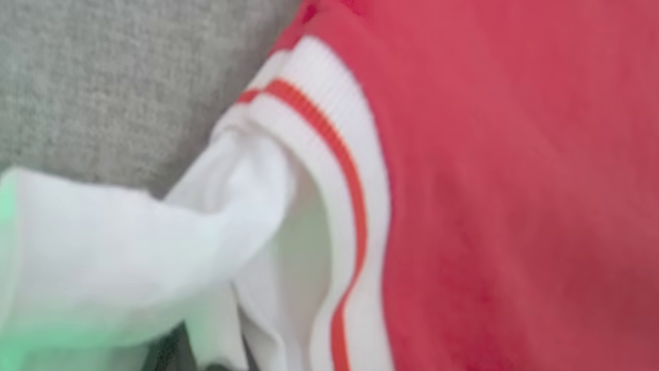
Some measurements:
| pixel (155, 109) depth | 9.1 cm |
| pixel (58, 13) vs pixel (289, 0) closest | pixel (58, 13) |
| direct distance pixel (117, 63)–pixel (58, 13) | 1.3 cm |
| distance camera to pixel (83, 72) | 8.4 cm |
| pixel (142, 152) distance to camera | 8.8 cm |
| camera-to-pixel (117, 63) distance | 8.8 cm |
